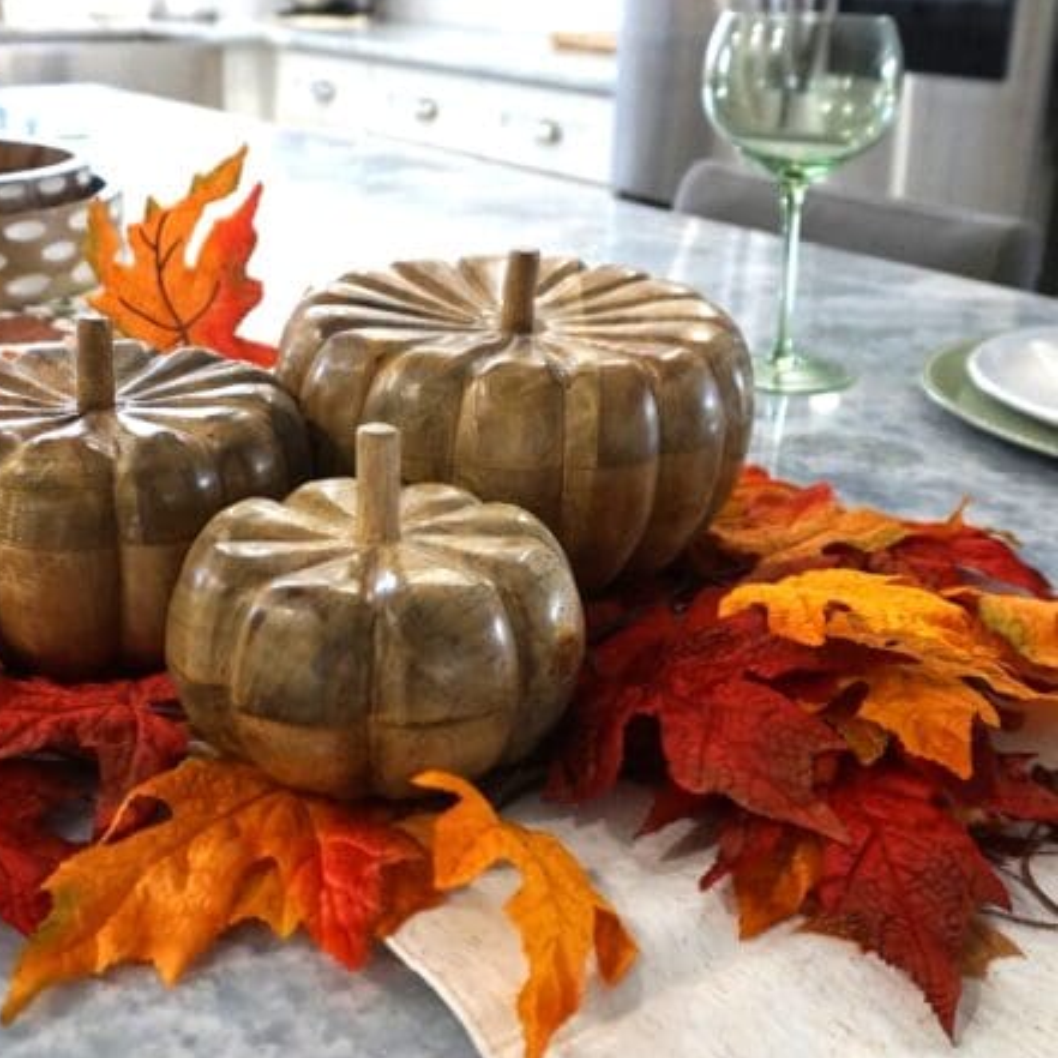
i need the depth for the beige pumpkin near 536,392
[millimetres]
It's about 903 mm away.

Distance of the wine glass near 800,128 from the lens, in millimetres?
That's 1285 mm.

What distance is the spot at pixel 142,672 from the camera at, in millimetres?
906 mm from the camera.

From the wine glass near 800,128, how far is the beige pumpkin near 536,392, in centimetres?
About 45.1 cm.

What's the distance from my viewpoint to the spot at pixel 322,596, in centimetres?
It's about 82.5 cm away.

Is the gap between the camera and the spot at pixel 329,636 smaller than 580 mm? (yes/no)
no

